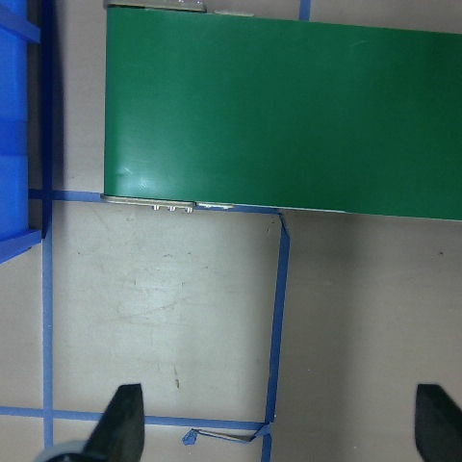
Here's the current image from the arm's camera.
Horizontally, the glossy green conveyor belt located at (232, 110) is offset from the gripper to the left.
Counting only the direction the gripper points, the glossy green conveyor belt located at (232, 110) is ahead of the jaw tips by 225 millimeters.
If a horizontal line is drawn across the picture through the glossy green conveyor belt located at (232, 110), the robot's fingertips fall below it.
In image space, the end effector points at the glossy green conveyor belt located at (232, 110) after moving up.
